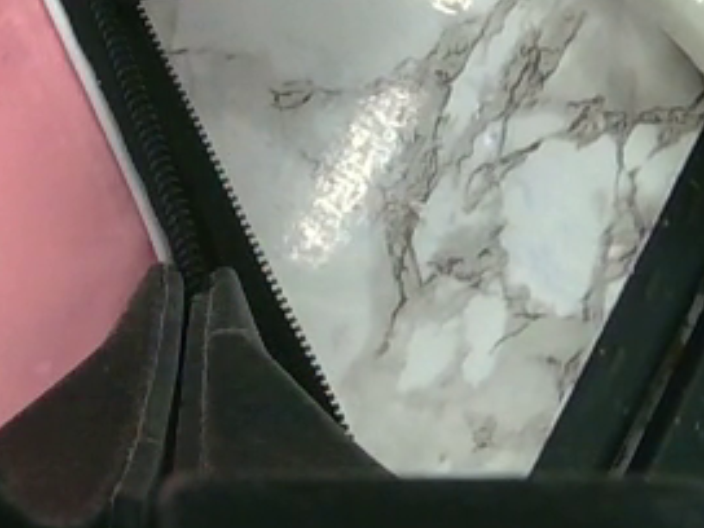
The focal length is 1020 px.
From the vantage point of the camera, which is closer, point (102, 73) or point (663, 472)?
point (102, 73)

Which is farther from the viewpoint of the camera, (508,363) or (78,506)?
(508,363)

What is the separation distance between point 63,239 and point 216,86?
0.493ft

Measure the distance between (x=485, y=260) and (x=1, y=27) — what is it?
0.652 ft

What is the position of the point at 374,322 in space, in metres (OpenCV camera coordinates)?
(0.006, 0.017, 0.306)

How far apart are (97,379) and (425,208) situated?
21.8 cm

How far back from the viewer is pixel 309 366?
0.487 feet

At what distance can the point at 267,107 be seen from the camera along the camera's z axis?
0.964 ft

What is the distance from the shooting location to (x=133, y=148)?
5.59 inches

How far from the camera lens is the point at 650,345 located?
0.341 meters

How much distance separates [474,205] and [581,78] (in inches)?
2.18

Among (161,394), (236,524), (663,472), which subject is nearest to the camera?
(236,524)

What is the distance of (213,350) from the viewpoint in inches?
4.33

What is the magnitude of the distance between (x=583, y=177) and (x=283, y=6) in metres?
0.110

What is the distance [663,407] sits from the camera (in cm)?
34.3

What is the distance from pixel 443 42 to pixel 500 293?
0.079m

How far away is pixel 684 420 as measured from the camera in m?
0.344

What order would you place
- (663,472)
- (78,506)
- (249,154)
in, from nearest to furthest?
(78,506) → (249,154) → (663,472)

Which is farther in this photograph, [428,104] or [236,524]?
[428,104]

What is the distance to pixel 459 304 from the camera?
315 millimetres

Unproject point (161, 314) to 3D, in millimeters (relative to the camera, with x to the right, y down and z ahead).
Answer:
(-23, 6, 123)

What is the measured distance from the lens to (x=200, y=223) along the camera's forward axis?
14.6 cm

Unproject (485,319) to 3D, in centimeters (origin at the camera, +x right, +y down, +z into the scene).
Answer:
(4.0, 1.6, 31.8)
